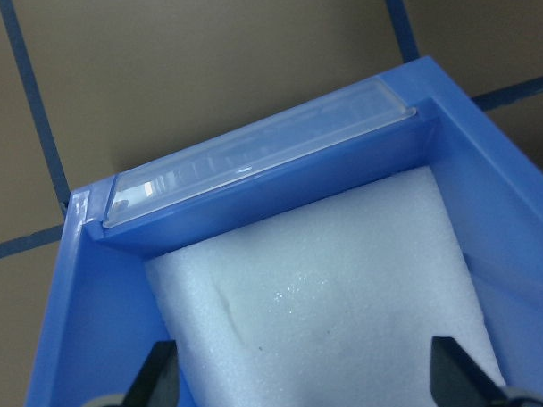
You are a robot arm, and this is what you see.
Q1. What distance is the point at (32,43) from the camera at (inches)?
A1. 10.9

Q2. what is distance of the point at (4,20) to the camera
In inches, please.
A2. 10.9

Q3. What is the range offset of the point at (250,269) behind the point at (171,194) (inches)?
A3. 1.3

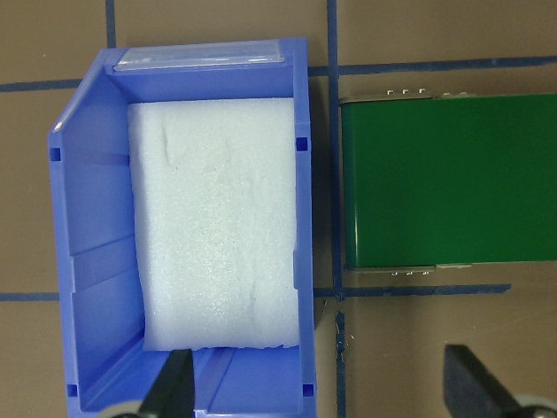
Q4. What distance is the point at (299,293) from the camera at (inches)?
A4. 12.3

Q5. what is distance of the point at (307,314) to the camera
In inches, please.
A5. 12.3

